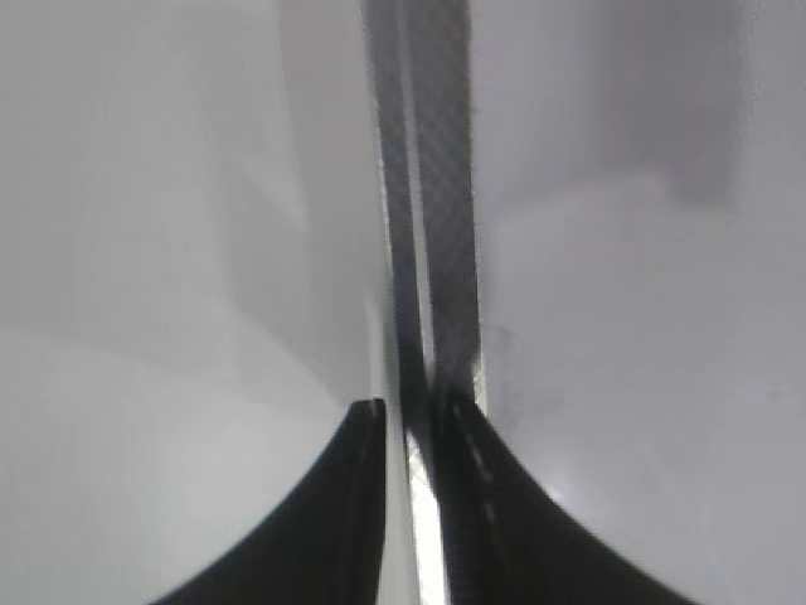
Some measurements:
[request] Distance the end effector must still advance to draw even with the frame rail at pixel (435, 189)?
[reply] The frame rail at pixel (435, 189): 0.7 in.
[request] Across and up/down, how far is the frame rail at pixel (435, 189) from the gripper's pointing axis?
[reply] Move 0.1 in to the right and 2.0 in up.
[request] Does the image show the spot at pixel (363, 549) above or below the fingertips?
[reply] The spot at pixel (363, 549) appears below the fingertips in the image.
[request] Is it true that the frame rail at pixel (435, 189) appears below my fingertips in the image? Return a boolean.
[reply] False.
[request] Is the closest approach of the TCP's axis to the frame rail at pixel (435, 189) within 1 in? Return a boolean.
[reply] False
